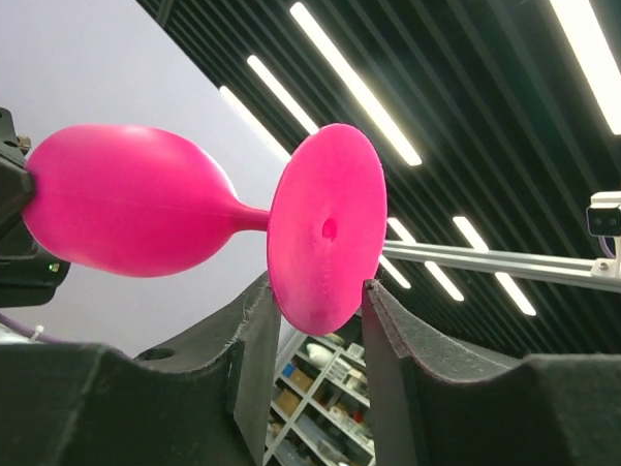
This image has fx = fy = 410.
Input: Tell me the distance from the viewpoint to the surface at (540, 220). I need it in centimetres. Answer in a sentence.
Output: The range from the camera to the surface at (540, 220) is 234.2 centimetres.
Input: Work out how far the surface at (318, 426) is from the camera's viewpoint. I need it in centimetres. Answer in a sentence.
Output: The surface at (318, 426) lies at roughly 462.0 centimetres from the camera.
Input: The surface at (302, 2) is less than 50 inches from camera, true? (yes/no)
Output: No.
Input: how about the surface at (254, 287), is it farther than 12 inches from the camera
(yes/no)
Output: No.
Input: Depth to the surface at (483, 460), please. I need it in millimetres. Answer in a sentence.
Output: In camera coordinates, the surface at (483, 460) has a depth of 46 millimetres.
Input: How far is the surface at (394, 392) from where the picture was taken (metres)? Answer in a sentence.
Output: The camera is separated from the surface at (394, 392) by 0.080 metres.
